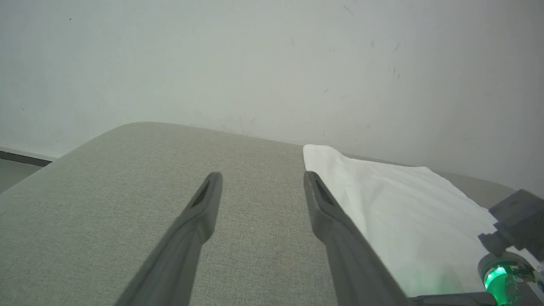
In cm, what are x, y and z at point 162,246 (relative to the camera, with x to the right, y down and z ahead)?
(-3.3, 3.0, 6.3)

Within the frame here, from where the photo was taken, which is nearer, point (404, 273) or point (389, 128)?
point (404, 273)

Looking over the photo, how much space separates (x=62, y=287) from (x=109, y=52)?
0.671m

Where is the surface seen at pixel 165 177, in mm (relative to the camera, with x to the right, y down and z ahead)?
(-164, 48, 329)

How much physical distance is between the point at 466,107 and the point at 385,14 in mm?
358

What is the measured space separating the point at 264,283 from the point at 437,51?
661 millimetres

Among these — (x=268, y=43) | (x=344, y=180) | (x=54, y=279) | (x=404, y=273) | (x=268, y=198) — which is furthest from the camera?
(x=268, y=43)

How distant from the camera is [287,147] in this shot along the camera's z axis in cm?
49.7

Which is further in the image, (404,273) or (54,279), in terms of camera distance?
(404,273)

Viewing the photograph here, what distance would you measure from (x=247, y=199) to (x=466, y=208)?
0.387m

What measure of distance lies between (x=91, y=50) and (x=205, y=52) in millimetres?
369

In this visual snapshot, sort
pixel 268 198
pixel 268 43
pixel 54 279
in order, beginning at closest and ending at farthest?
pixel 54 279 → pixel 268 198 → pixel 268 43

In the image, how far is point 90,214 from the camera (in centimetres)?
25.4

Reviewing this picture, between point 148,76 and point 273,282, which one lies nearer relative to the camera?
point 273,282

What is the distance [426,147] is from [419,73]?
0.788 ft

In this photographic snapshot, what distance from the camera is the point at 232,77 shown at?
618 mm

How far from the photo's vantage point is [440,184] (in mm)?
424

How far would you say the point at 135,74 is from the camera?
2.125 feet

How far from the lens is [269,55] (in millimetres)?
575

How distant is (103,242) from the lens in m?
0.228

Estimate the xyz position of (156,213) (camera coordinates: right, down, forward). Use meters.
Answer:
(-0.146, 0.085, 0.267)

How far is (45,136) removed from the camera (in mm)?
808

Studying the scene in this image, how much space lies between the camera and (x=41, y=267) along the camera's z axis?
19.6 cm
